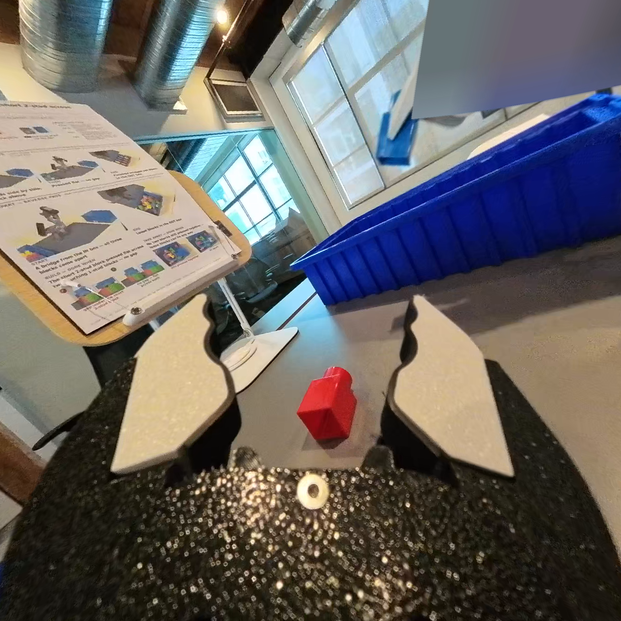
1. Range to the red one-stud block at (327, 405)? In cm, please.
19.2
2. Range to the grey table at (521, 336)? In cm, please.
19.6
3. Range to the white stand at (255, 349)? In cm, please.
47.7
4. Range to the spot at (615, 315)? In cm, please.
17.1
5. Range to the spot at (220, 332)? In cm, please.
302.3
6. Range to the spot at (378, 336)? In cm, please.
30.4
